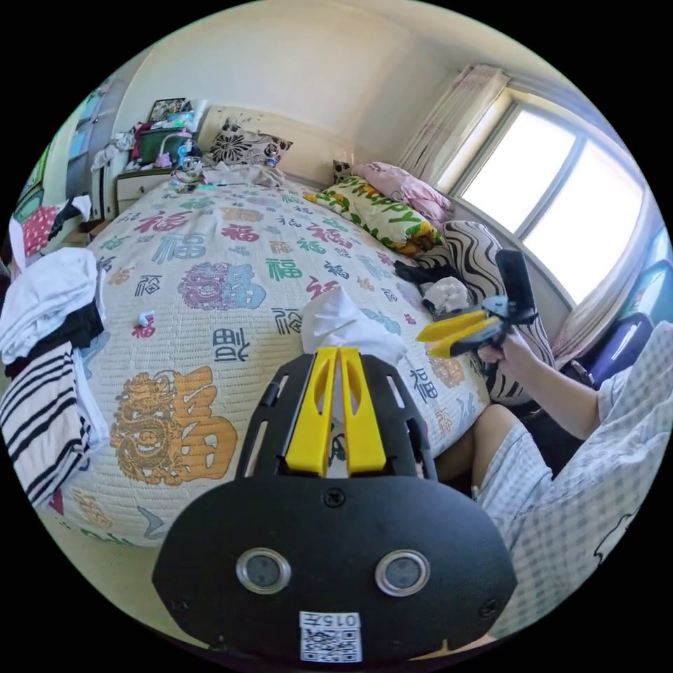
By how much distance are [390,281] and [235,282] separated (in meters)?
0.626

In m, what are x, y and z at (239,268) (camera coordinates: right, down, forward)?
(-0.272, -0.202, 0.469)

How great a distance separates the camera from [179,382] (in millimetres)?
253

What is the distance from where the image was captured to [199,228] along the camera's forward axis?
493mm

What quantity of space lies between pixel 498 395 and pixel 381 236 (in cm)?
113.7

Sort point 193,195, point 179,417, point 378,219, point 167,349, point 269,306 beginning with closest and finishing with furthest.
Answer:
point 179,417 < point 167,349 < point 269,306 < point 193,195 < point 378,219

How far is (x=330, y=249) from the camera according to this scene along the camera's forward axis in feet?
2.462

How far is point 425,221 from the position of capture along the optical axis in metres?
1.121

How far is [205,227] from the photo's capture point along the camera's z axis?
509mm

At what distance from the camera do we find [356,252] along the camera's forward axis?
0.849 metres

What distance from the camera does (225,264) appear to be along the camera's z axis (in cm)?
45.4

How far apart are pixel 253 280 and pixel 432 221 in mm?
1386

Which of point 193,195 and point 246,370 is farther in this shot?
point 193,195

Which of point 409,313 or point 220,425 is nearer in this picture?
point 220,425

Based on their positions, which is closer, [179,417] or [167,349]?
[179,417]

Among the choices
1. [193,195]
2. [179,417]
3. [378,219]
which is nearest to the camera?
[179,417]

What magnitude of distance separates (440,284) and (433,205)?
2.960 ft

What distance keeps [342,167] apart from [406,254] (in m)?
1.282

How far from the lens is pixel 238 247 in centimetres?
52.6

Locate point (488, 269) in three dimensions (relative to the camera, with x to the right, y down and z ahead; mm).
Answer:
(735, -363, 770)

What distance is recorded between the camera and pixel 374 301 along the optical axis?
0.638 meters

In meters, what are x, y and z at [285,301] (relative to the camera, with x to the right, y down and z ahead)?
(-0.133, -0.100, 0.462)

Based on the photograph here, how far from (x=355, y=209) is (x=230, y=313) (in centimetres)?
132.7
